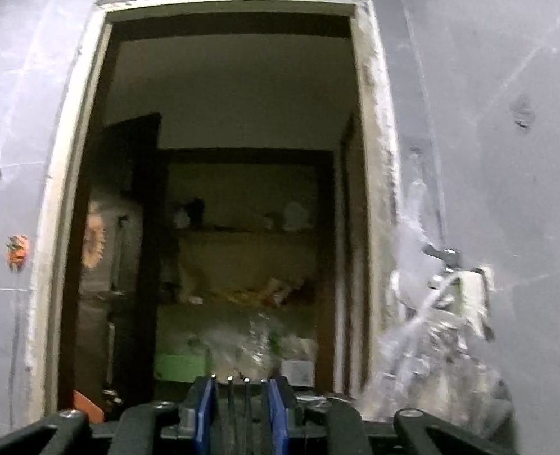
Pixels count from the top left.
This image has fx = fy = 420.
Give me the range from the camera to the spot at pixel [28, 406]. Give it in feet.
2.3
Do you think the spot at pixel [167, 265] or the spot at pixel [109, 223] is closer to the camera?
spot at pixel [109, 223]
From the camera, how far is the spot at pixel [271, 32] (feet)?
3.7
The spot at pixel [324, 95] vs the spot at pixel [47, 80]: is the first one farther from the camera? Return a boolean.
true
Distance between the spot at pixel [271, 32] and the spot at pixel [47, 80] please
Give it in feet.
2.1
What depth does the camera see the spot at pixel [248, 68] at (feet)?
5.4
The spot at pixel [248, 68] from the spot at pixel [109, 223], distance (feet)?
2.8
